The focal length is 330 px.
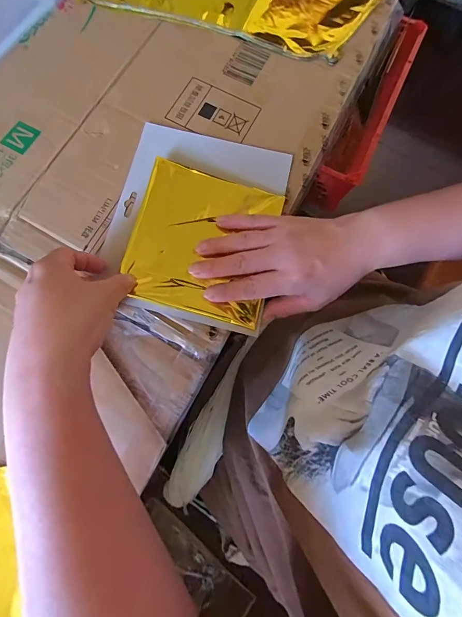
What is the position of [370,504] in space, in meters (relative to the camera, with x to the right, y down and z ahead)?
(0.068, 0.093, 0.202)

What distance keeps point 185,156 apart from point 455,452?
1.007 ft

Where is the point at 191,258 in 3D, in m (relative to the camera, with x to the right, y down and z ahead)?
(-0.040, -0.054, 0.319)

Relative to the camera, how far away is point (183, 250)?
12.51 inches

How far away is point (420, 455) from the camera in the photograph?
192 millimetres

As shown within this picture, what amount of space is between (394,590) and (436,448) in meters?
0.06

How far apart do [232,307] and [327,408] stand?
0.11 meters

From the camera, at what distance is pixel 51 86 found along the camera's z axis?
12.63 inches

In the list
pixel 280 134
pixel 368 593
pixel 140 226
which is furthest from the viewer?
pixel 280 134

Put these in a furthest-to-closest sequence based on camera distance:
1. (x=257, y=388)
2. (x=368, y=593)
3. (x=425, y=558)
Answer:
(x=257, y=388) > (x=368, y=593) > (x=425, y=558)

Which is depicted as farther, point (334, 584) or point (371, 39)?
point (371, 39)

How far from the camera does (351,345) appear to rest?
34.7 centimetres

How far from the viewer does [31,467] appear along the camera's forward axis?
7.24 inches

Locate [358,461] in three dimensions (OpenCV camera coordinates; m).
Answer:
(0.068, 0.078, 0.214)

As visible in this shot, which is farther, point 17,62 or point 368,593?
point 17,62

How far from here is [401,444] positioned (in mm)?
201

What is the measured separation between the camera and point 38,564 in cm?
18.1

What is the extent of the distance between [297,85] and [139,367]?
351 mm

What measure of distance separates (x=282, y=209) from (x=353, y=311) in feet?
0.72

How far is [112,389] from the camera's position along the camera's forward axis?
0.30 m

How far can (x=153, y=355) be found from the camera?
0.31 metres

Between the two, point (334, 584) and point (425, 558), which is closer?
point (425, 558)

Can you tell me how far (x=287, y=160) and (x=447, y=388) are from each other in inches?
9.56
